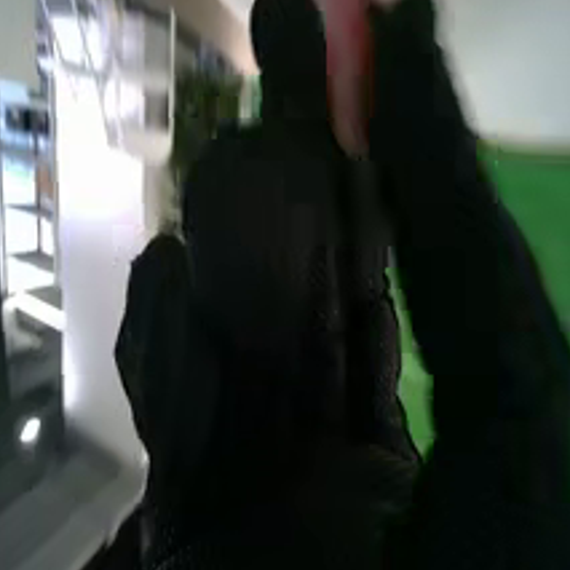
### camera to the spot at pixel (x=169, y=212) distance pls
110.0 inches

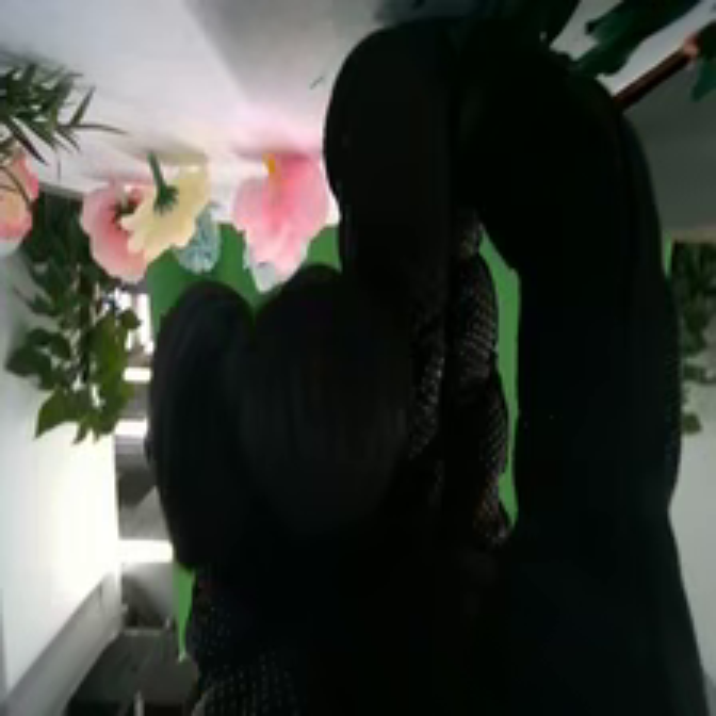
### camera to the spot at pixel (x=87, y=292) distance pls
99.4 inches

